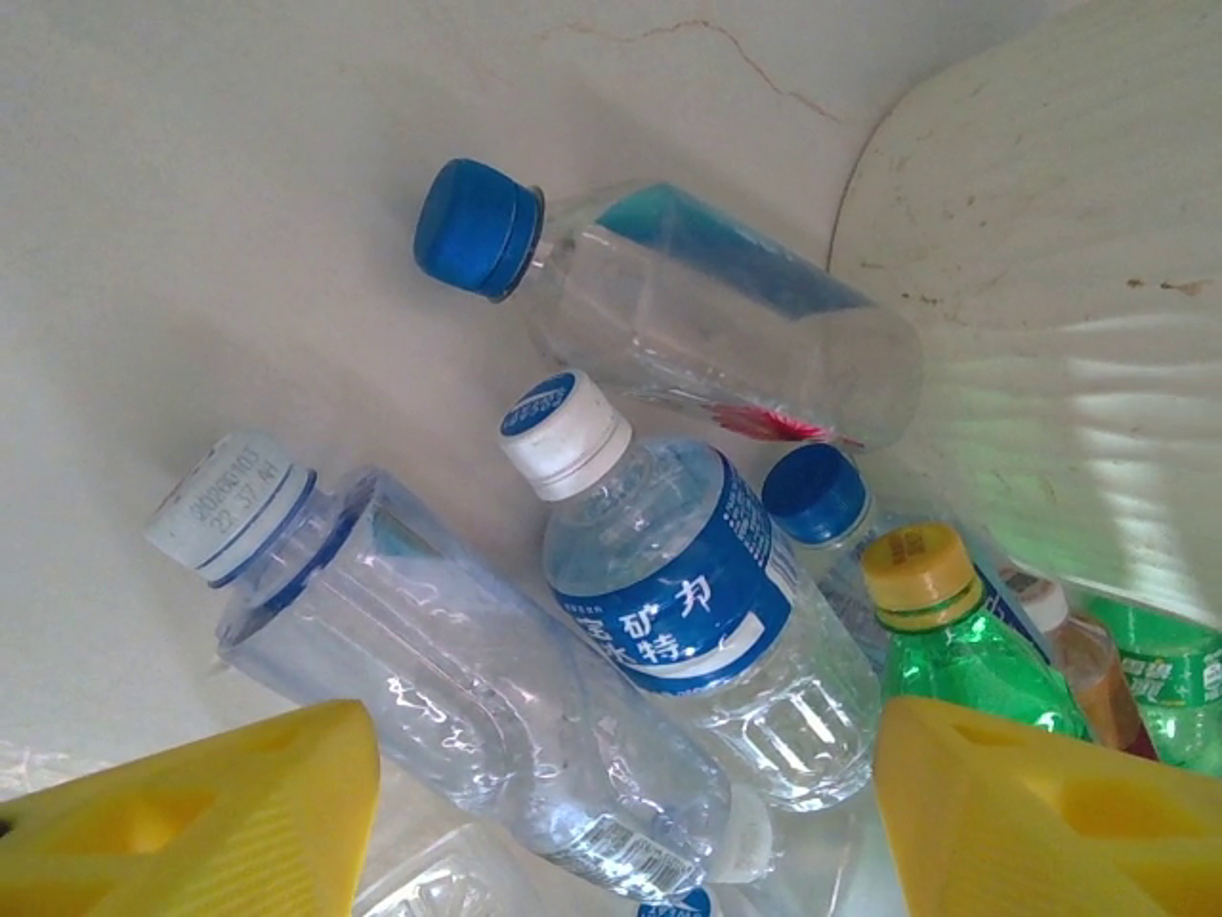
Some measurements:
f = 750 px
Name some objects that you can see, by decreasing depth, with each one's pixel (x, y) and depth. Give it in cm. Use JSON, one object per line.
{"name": "green plastic bottle", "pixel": [1173, 665], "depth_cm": 37.7}
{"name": "clear plastic bottle", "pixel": [1085, 652], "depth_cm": 32.8}
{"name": "clear plastic bottle", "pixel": [816, 491], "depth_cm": 25.0}
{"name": "green plastic bottle", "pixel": [923, 583], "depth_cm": 21.0}
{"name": "clear plastic bottle", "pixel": [661, 551], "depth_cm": 19.1}
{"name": "clear plastic bottle", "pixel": [653, 291], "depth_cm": 18.9}
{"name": "clear plastic bottle", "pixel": [358, 589], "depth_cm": 16.2}

